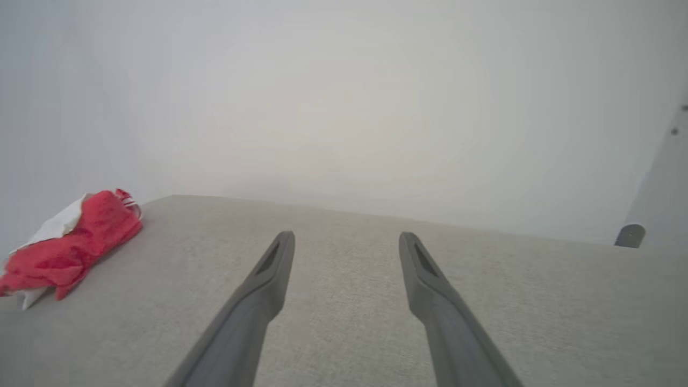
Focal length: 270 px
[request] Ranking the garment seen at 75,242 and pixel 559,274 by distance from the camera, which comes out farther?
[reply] the garment seen at 75,242
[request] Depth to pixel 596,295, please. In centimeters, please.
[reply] 22.9 centimeters
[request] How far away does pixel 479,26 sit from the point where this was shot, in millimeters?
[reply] 392 millimeters
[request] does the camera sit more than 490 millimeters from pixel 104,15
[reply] yep
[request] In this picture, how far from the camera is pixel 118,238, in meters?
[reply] 0.401 meters
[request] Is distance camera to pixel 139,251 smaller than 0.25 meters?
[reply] nope
